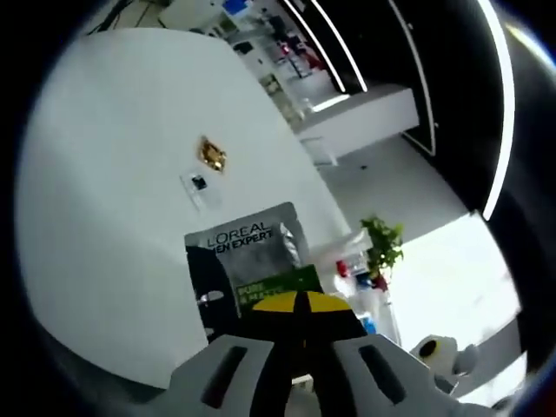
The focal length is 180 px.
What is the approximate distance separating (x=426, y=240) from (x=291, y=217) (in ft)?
8.72

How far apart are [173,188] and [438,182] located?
3342 mm

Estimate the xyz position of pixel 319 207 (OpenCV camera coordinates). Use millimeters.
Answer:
(116, -31, 901)

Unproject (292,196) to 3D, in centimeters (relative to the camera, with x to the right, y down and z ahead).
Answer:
(-1.1, -5.5, 60.3)

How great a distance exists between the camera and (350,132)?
2617 mm

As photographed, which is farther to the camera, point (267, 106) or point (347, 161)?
point (347, 161)

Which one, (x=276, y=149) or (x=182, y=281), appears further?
(x=276, y=149)

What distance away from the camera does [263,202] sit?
41.4 cm

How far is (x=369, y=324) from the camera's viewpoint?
29.04 inches

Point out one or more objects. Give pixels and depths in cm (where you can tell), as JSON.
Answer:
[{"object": "small gold packet", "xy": [213, 155], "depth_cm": 30.4}, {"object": "flat grey sachet", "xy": [252, 256], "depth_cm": 14.4}, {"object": "small clear packet", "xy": [200, 184]}, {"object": "potted green plant", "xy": [381, 243], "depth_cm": 95.0}, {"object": "white table", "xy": [113, 174]}]

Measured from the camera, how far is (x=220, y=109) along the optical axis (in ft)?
1.24

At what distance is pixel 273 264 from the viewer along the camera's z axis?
142 millimetres

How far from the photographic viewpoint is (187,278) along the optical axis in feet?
0.58

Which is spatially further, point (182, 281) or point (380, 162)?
point (380, 162)

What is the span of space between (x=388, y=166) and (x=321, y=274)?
10.901 ft

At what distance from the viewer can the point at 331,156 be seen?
1.34m

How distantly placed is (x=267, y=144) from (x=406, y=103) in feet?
9.37

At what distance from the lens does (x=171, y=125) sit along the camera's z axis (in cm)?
22.2
